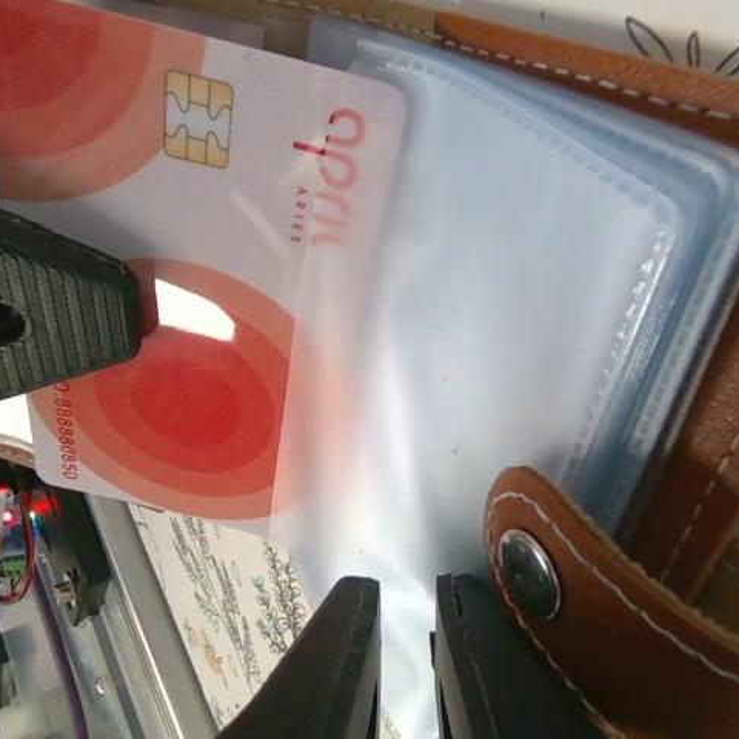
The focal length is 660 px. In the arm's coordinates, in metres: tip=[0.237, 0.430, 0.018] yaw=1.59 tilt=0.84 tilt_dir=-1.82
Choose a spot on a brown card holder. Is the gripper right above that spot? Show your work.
Brown card holder: pixel (698, 650)
Where the gripper would land: (429, 604)
Offset right in the picture ≈ 0.042 m
Offset up in the picture ≈ 0.019 m (as if seen from straight overhead; perspective puts the point's pixel below the landing spot)
Picture right, in the arm's axes = (cos(yaw), sin(yaw)) = (cos(1.59), sin(1.59)) = (-0.019, 1.000)
Picture up, in the arm's axes = (-sin(yaw), cos(yaw)) = (-1.000, -0.019)
Move = offset right * picture right + offset up * picture up = 0.042 * (-0.019, 1.000) + 0.019 * (-1.000, -0.019) = (-0.020, 0.042) m
Target = tip + move = (0.237, 0.430) + (-0.020, 0.042) = (0.217, 0.472) m
Distance to move = sqrt((-0.020)^2 + 0.042^2) = 0.047 m
Lined up (within 0.02 m)? 0.047 >= 0.02, so no
